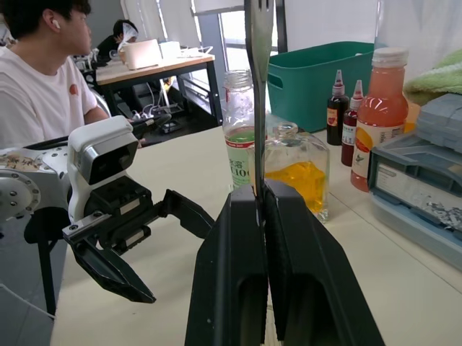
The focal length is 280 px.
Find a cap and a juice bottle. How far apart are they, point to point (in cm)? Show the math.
Cap: pixel (388, 57), depth ≈ 34.6 cm
Juice bottle: pixel (382, 113), depth ≈ 37.0 cm
Difference across the image ≈ 6.5 cm
Depth difference = 37.0 - 34.6 = 2.4 cm
Distance = √(difference across the image² + depth difference²) = √(6.5² + 2.4²) = 6.9 cm
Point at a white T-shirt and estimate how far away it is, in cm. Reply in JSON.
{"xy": [44, 107], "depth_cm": 89.1}
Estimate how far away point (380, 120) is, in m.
0.373
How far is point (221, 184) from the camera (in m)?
0.488
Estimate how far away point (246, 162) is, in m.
0.407
